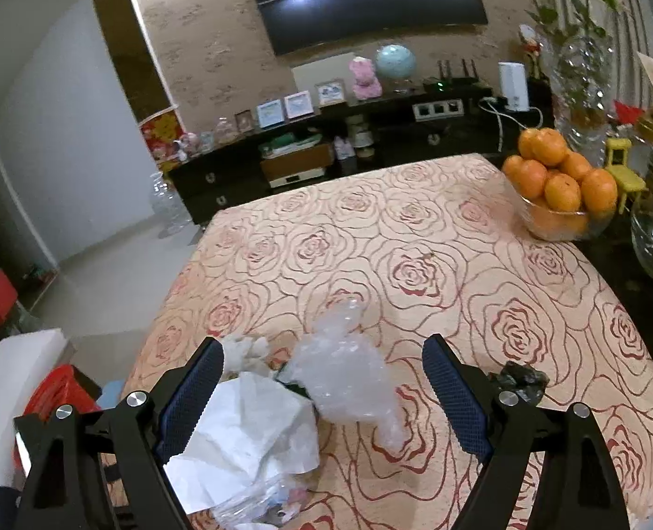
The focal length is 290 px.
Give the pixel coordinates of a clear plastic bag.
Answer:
(343, 374)

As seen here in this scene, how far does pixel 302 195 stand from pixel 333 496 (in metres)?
0.551

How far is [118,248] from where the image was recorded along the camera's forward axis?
2.044m

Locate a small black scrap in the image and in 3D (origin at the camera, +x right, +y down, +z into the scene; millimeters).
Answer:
[519,379], at (133, 79, 155)

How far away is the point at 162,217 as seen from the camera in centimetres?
177.0

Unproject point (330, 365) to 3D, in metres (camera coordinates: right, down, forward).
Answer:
(0.003, 0.070, 0.192)

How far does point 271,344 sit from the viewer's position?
1.034ft

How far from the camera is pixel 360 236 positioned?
0.428 meters

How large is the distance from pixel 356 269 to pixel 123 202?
2.453 m

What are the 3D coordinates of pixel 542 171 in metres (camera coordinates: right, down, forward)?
(0.256, -0.111, 0.258)

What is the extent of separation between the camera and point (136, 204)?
78.49 inches

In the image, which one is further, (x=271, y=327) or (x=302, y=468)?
(x=271, y=327)

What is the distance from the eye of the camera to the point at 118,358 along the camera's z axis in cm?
98.1

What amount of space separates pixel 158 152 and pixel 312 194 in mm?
1714

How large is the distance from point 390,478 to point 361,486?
23 millimetres

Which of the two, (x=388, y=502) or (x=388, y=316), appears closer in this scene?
(x=388, y=502)

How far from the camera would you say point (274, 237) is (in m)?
0.501

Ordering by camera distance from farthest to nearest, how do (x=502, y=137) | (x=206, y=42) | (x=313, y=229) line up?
(x=206, y=42), (x=502, y=137), (x=313, y=229)

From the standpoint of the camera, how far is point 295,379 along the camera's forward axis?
0.671 ft
